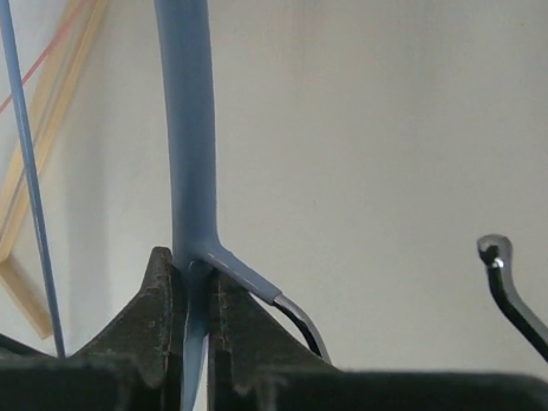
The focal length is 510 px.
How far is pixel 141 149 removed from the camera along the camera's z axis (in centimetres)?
53.6

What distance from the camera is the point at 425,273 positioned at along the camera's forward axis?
1.359 ft

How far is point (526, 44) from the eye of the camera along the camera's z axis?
360 millimetres

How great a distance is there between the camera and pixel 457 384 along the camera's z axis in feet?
0.115

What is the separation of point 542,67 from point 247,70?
22.7cm

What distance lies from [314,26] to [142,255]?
303 millimetres

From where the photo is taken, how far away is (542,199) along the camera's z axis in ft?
1.214

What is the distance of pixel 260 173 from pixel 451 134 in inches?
6.47

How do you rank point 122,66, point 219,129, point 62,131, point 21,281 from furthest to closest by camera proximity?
point 21,281, point 62,131, point 122,66, point 219,129

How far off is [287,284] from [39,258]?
0.371 metres

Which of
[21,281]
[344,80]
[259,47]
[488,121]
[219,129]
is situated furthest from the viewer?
[21,281]

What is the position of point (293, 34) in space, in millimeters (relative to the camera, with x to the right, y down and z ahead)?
(15, -145, 436)

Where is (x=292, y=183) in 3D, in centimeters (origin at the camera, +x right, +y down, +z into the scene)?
(1.5, -1.9, 45.7)

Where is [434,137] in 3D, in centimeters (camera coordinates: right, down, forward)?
(11.7, -5.1, 39.7)

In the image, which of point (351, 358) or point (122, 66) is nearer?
point (351, 358)

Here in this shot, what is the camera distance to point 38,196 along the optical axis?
0.630 meters

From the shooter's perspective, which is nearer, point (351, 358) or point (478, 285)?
point (478, 285)

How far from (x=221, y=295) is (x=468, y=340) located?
13.83 inches

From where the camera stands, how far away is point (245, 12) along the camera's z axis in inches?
17.88

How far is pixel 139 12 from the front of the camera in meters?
0.511

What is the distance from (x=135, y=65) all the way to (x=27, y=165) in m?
0.198

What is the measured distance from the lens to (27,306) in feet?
2.148

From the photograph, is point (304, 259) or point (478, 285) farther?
point (304, 259)
